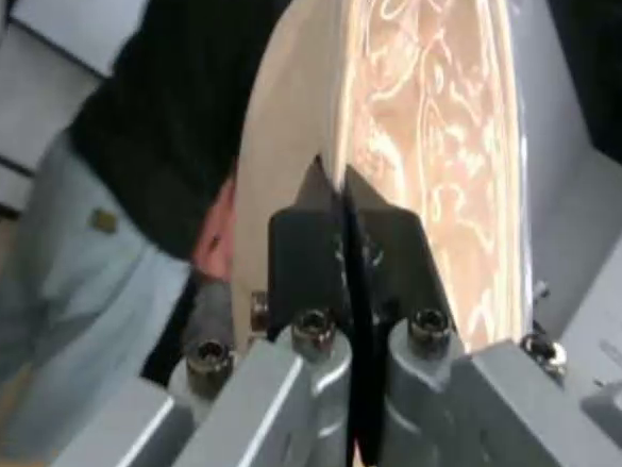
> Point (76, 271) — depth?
about 1.014 meters
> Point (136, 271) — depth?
about 1.041 meters
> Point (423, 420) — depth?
about 0.095 meters
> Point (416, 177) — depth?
about 0.208 meters
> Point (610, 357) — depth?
about 4.587 meters
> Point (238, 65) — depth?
about 0.932 meters
